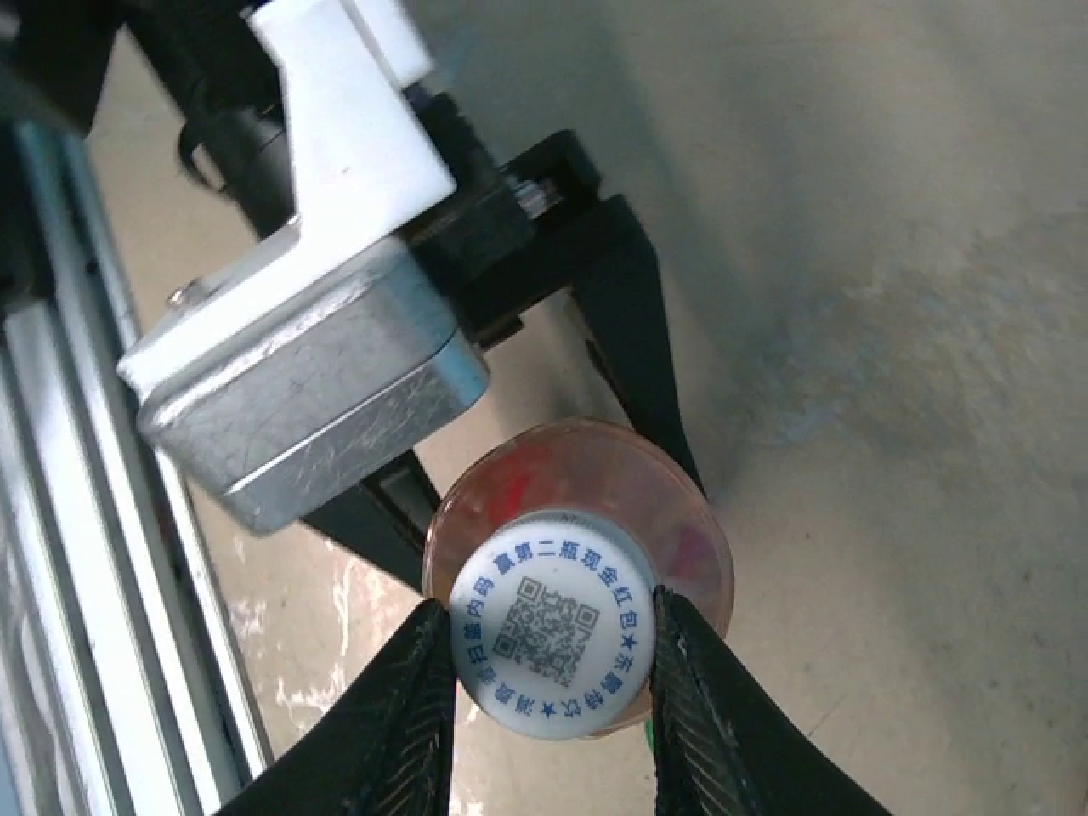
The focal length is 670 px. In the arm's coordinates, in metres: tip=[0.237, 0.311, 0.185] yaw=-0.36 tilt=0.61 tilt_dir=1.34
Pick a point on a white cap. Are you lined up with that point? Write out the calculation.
White cap: at (556, 640)
Where the gripper would land if lowered straight down: (554, 631)
Error right in the picture ≈ 0.001 m
Error up in the picture ≈ -0.001 m
Picture right, in the arm's axes = (cos(yaw), sin(yaw)) = (cos(-0.36), sin(-0.36)) = (0.936, -0.352)
Picture up, in the arm's axes = (-sin(yaw), cos(yaw)) = (0.352, 0.936)
Move = error right × picture right + error up × picture up = 0.001 × (0.936, -0.352) + (-0.001) × (0.352, 0.936) = (0.001, -0.001) m
New position = tip + move = (0.237, 0.311) + (0.001, -0.001) = (0.238, 0.310) m
Length of the move = √(0.001² + (-0.001)²) = 0.001 m
Lined up (within 0.02 m)? 0.001 < 0.02, so yes
